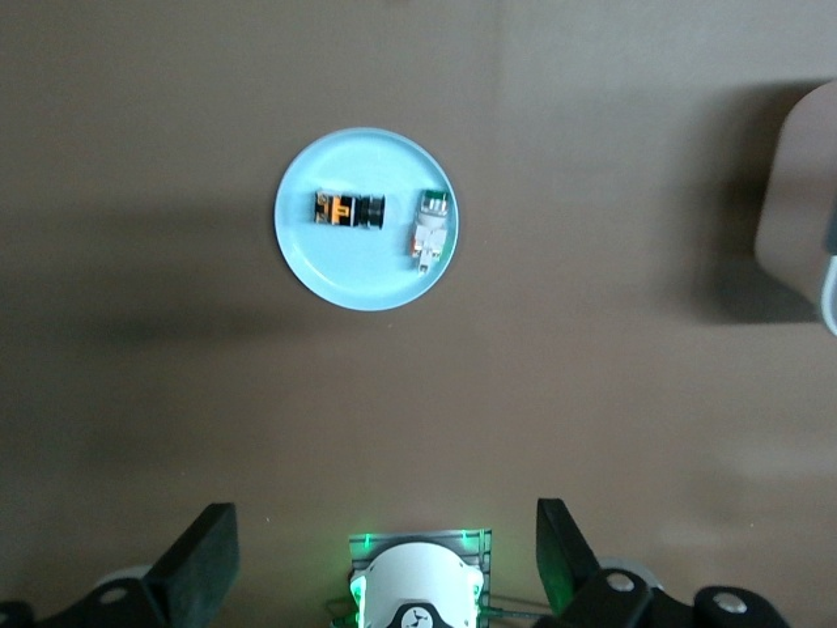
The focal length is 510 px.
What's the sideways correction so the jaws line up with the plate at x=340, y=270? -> Left 7.8 cm
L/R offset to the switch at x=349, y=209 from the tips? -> Left 6.1 cm
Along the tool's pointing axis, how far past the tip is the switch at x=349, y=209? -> About 33.9 cm
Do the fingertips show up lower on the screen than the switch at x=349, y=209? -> Yes
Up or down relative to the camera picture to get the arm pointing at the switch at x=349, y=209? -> Up
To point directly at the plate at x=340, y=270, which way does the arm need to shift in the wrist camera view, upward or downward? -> Up
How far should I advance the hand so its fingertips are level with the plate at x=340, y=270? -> About 38.8 cm
